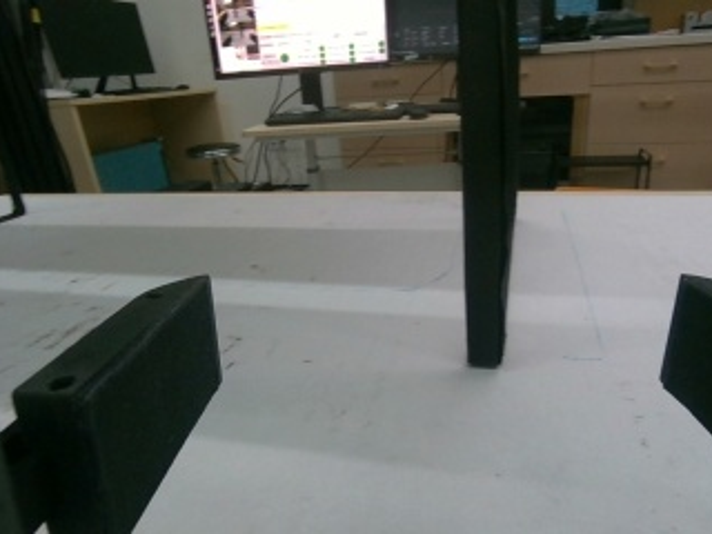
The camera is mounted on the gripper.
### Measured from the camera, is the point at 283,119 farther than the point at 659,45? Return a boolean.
False

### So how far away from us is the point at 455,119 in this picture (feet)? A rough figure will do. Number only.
5

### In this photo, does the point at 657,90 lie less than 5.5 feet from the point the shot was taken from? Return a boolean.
False

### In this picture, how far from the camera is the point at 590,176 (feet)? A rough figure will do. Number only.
8

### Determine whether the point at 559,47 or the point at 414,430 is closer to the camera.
point at 414,430

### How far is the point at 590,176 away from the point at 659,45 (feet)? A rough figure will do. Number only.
2

